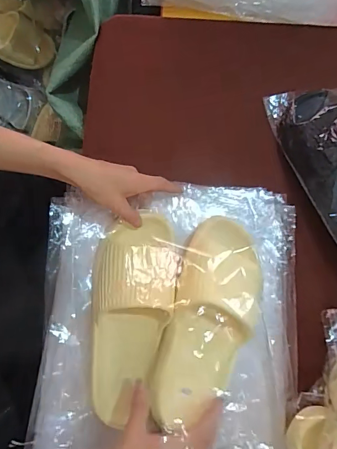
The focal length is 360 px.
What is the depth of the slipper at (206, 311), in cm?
43.7
